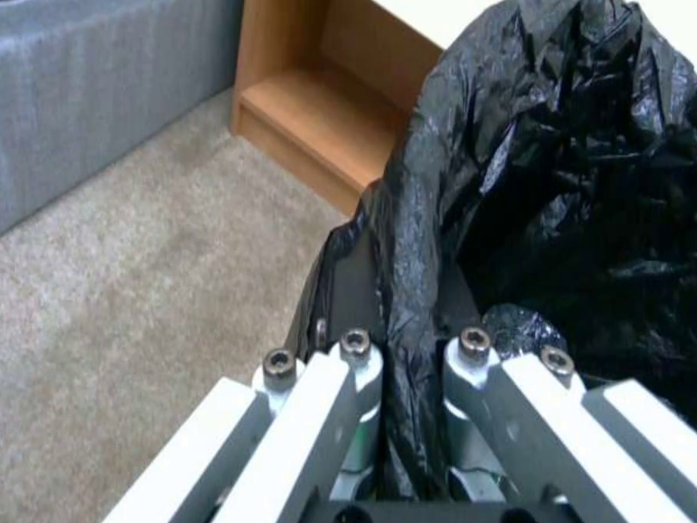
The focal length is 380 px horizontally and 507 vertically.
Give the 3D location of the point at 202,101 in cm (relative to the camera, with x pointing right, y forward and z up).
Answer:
(-27.2, 70.5, 22.4)

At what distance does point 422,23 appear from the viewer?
0.48 metres

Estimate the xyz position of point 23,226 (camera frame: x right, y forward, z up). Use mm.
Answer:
(-395, 463, 32)

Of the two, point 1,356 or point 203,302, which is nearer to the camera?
point 1,356

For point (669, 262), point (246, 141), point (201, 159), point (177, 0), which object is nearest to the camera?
point (669, 262)

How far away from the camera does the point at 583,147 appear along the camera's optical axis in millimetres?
167

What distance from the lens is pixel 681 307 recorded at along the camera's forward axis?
173 millimetres

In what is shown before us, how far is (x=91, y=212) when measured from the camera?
50.9cm

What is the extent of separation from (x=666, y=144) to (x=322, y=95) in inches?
26.08

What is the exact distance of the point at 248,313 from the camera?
0.51m

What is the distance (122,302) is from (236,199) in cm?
21.3

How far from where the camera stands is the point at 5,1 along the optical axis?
1.227 ft

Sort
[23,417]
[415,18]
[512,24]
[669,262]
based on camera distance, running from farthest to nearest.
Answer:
[415,18] > [23,417] > [669,262] > [512,24]

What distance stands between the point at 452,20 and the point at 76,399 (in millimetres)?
530

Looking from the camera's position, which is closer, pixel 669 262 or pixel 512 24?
pixel 512 24

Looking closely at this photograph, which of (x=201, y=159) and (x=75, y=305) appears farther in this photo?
(x=201, y=159)

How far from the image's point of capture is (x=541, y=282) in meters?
0.20

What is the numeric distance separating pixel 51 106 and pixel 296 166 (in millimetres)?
350

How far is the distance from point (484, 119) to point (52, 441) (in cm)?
43.1

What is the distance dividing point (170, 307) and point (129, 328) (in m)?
0.05

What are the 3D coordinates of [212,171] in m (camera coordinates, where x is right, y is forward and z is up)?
(-0.226, 0.630, 0.113)

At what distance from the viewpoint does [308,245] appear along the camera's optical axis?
24.22 inches

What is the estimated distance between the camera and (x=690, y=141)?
15.4 cm
